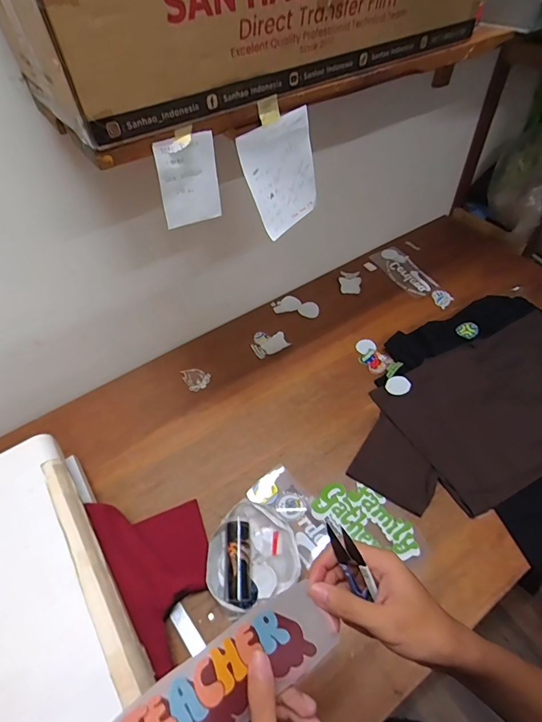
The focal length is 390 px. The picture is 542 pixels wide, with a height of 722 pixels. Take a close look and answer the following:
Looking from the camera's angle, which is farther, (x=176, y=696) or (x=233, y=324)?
(x=233, y=324)

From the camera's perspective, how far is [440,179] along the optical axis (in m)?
1.416

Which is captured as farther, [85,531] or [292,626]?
[85,531]

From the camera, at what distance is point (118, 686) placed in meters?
0.530

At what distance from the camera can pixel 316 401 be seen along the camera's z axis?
1.004 meters

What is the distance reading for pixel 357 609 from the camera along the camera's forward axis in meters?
0.312

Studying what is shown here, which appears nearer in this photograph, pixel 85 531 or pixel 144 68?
pixel 144 68

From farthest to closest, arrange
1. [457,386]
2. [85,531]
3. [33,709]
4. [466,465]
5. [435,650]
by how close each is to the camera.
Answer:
[457,386]
[466,465]
[85,531]
[33,709]
[435,650]

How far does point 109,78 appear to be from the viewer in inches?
15.33

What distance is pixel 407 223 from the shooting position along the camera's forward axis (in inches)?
61.35

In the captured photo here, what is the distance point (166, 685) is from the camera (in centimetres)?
28.1

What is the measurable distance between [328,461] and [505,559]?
386mm

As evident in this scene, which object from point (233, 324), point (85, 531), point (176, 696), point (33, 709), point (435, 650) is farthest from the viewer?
point (233, 324)

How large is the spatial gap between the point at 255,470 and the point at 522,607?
1.220 metres

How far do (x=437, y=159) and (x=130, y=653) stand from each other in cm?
157.5

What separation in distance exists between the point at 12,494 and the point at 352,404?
0.741 metres

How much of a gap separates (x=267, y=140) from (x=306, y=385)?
62.8 centimetres

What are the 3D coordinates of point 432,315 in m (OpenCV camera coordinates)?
(0.477, -0.134, 1.163)

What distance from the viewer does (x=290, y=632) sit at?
316mm

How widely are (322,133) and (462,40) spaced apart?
0.846 m

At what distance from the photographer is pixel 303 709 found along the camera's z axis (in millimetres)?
298

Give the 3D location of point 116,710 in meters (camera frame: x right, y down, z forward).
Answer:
(-0.200, 0.455, 0.510)

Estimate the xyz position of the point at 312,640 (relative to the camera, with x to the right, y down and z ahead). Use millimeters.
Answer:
(34, 224, 315)
